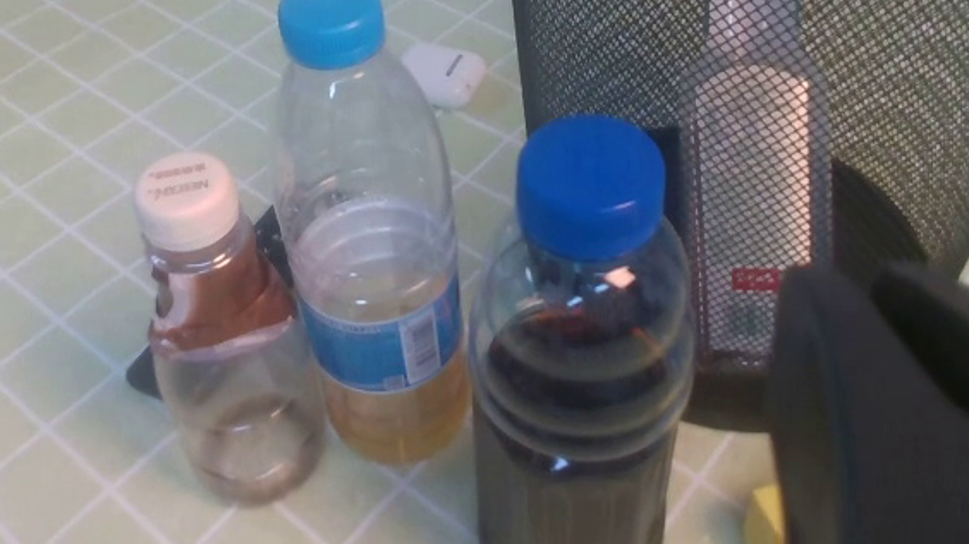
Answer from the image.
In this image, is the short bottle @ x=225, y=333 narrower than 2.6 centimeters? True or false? false
